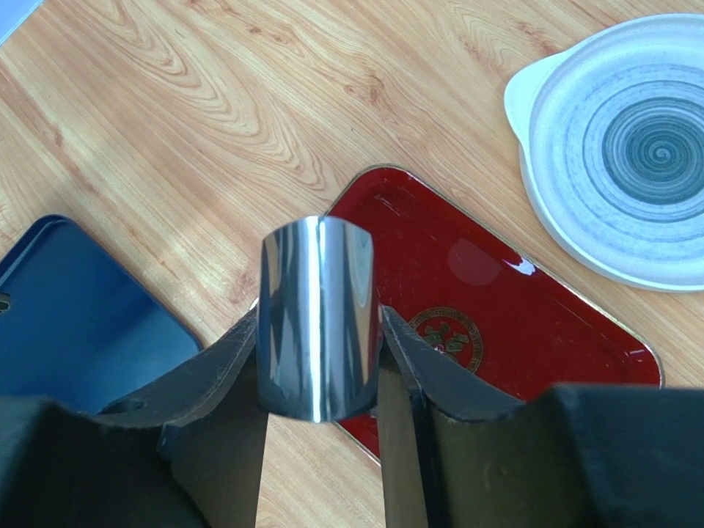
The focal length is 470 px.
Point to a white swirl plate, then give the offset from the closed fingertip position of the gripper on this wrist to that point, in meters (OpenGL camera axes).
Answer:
[667, 149], offset (0.224, 0.094, -0.183)

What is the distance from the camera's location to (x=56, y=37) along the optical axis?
1.312 ft

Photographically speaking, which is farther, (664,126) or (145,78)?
(145,78)

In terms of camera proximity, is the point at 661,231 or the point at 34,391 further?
the point at 34,391

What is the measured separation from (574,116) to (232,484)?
0.341 meters

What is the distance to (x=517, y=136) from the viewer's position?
0.328 m

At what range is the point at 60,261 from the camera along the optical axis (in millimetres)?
368

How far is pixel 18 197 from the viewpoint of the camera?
1.250 ft

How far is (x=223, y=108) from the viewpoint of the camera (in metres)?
0.376

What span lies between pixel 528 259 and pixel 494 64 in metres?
0.151

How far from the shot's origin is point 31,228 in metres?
0.364

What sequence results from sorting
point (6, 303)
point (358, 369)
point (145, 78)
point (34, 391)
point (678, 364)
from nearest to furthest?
point (358, 369)
point (6, 303)
point (678, 364)
point (34, 391)
point (145, 78)

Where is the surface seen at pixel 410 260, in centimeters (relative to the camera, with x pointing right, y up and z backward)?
(4.1, 0.2, -34.2)

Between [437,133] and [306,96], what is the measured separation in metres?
0.106

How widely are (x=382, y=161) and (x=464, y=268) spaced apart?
3.92 inches

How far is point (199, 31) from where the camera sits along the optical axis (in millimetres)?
388

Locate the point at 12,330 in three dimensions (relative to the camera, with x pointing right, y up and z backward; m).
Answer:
(-0.276, -0.054, -0.364)

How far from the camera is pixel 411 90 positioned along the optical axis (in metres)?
0.364
